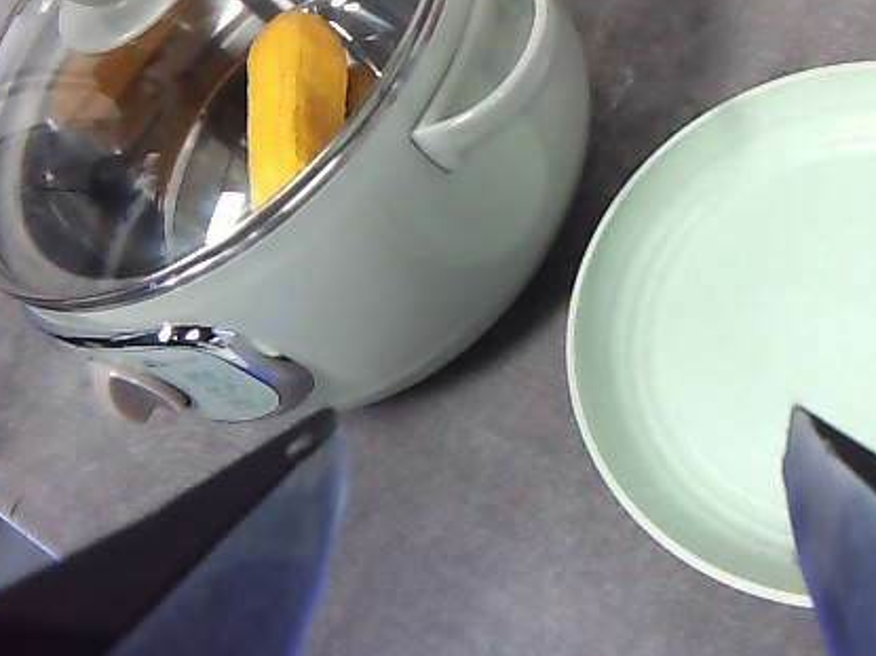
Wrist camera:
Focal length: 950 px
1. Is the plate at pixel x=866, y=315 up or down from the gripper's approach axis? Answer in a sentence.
In the end effector's frame, pointing straight at the plate at pixel x=866, y=315 requires the gripper to move down.
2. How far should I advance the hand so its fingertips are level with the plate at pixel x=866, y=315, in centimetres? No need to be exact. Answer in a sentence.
Depth-wise, along the approach, the plate at pixel x=866, y=315 lies in front of the fingers by 19 centimetres.
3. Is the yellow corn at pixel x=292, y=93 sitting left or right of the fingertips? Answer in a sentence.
To grasp the yellow corn at pixel x=292, y=93, the jaws have to slide left.
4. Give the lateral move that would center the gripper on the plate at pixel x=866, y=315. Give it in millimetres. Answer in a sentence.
Taken left-right from the claw, the plate at pixel x=866, y=315 is located 108 millimetres to the right.
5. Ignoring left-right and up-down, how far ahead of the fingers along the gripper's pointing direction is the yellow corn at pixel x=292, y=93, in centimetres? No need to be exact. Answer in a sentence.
Depth-wise, along the approach, the yellow corn at pixel x=292, y=93 lies in front of the fingers by 29 centimetres.
